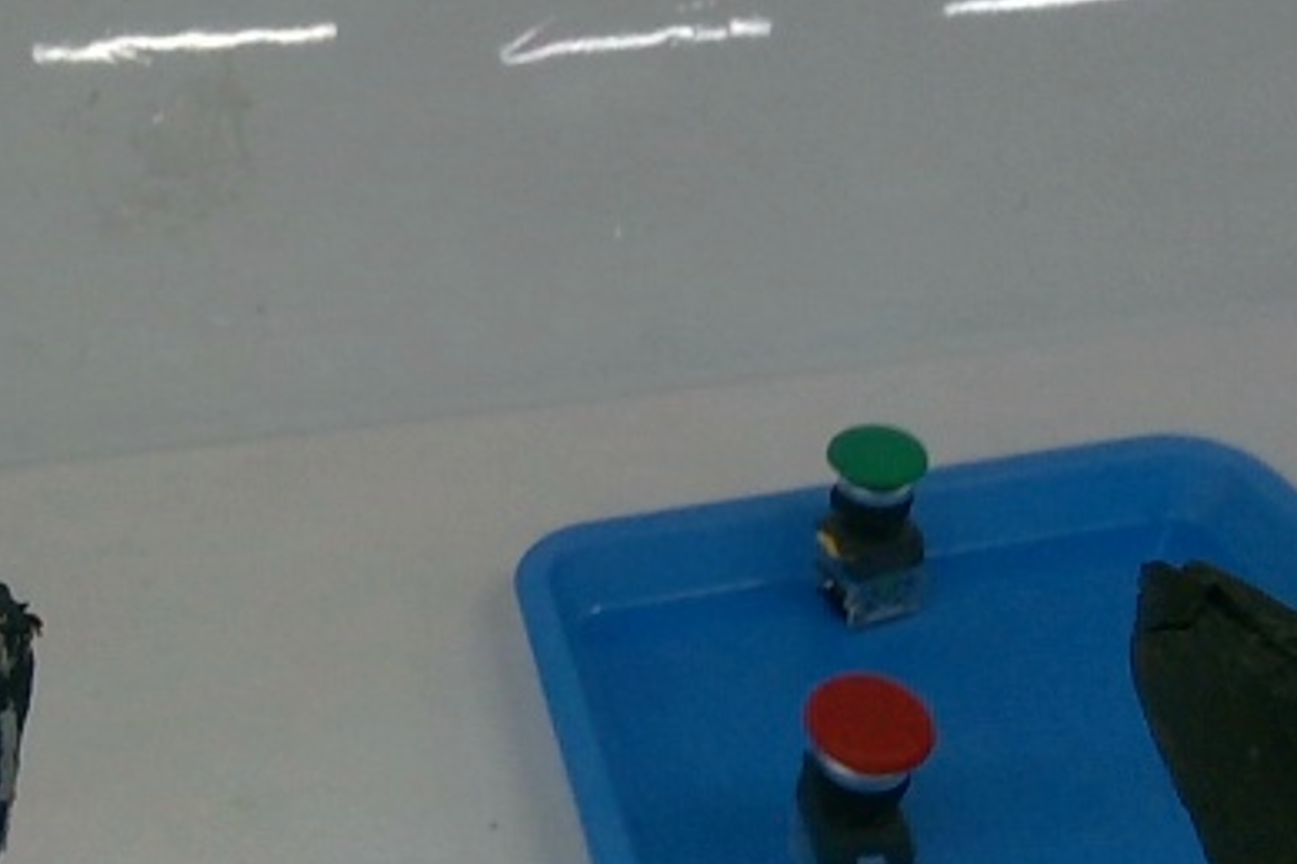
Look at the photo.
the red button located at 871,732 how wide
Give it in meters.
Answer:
0.037 meters
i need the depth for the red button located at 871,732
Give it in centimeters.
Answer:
39.3 centimeters
